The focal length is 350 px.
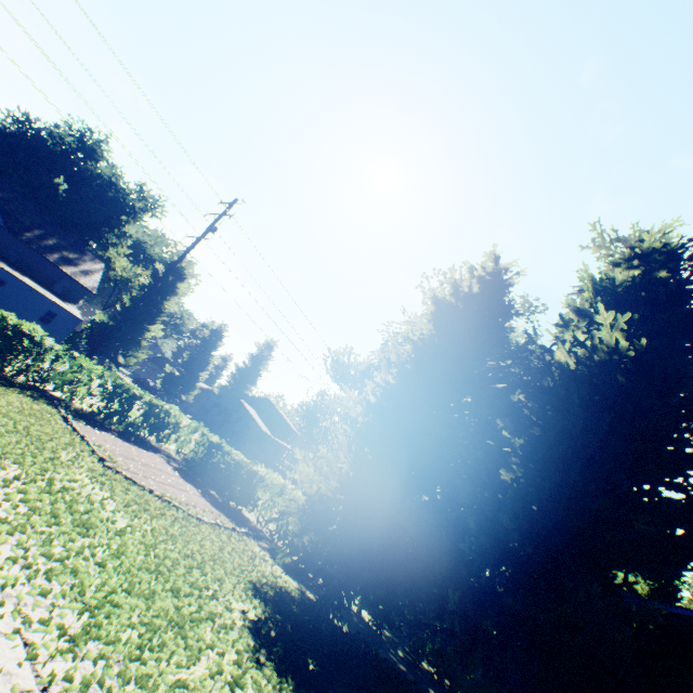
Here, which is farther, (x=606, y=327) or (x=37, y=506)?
(x=606, y=327)

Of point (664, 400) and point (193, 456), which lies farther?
point (193, 456)

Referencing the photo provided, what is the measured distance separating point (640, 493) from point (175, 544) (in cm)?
946

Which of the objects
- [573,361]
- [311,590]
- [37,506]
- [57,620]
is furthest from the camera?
[311,590]

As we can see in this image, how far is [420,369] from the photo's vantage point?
383 inches

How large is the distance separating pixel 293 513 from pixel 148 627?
486 centimetres

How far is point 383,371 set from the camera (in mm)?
11266

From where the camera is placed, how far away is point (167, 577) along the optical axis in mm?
5723

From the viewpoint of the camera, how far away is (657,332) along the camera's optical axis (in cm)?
795

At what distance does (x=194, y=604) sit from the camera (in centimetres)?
557

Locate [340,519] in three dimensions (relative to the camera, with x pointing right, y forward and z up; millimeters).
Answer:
(-144, 8406, -4190)

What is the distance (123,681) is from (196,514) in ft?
23.1

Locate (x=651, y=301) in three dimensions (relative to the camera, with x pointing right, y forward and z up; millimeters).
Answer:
(7793, 8859, 1149)

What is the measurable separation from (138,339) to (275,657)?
3860 centimetres

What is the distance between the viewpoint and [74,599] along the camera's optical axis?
407 centimetres

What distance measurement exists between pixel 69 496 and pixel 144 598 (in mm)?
2929

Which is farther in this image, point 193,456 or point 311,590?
point 193,456

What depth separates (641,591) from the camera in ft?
127

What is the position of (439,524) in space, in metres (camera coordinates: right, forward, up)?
(2.28, 8.52, -4.38)

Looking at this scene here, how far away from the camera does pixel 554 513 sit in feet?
21.8

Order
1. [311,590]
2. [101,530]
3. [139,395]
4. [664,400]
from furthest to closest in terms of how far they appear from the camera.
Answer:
[139,395], [311,590], [664,400], [101,530]

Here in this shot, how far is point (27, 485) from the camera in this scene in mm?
5824

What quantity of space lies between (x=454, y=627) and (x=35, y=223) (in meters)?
54.0
